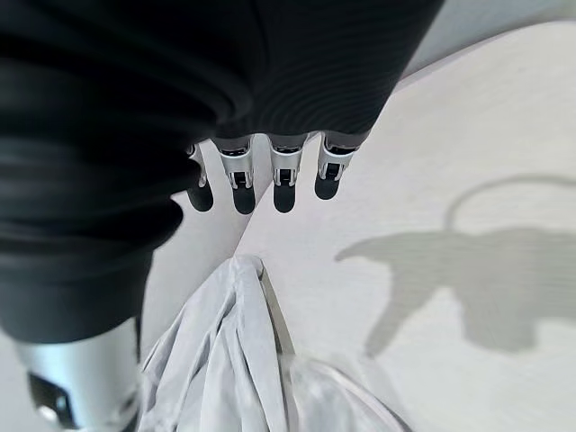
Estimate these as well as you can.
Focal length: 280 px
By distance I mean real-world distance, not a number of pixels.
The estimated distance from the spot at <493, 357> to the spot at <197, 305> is 38.6 cm.
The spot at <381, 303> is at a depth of 25.8 cm.
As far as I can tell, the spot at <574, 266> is 18.3 cm from the camera.
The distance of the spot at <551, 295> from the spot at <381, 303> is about 11.5 cm.
